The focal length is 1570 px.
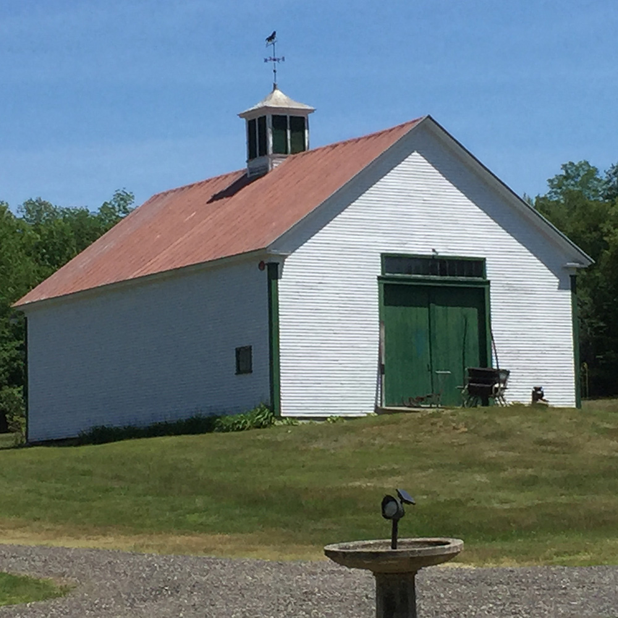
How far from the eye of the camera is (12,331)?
68062 millimetres

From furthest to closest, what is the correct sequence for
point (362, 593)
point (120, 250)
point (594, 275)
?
point (594, 275), point (120, 250), point (362, 593)

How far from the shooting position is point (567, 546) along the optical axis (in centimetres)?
2069

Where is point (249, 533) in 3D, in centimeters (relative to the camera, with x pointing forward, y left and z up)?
(2327, 89, -333)

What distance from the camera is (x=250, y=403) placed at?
3378 centimetres

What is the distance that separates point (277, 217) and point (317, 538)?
44.3 ft

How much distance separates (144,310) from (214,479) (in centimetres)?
1115

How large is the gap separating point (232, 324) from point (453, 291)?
5.20m

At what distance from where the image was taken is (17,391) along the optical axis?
63.1 m

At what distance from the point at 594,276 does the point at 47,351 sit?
126 ft

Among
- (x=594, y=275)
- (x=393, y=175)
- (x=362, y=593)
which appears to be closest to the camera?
(x=362, y=593)

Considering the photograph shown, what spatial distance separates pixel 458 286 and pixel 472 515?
1328 cm

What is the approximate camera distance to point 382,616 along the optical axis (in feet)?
39.4

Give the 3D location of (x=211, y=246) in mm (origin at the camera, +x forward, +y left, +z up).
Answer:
(36031, 2255, 1430)

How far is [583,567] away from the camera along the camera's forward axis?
18.0m

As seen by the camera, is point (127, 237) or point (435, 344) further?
point (127, 237)

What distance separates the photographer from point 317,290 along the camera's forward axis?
33.9m

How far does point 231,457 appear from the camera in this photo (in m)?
29.1

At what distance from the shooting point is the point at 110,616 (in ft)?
50.3

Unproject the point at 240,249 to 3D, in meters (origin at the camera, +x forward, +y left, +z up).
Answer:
(34.22, 1.49, 1.29)

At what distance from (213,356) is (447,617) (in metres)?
20.8

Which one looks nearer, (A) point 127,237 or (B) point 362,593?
(B) point 362,593

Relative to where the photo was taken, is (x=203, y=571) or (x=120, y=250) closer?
(x=203, y=571)
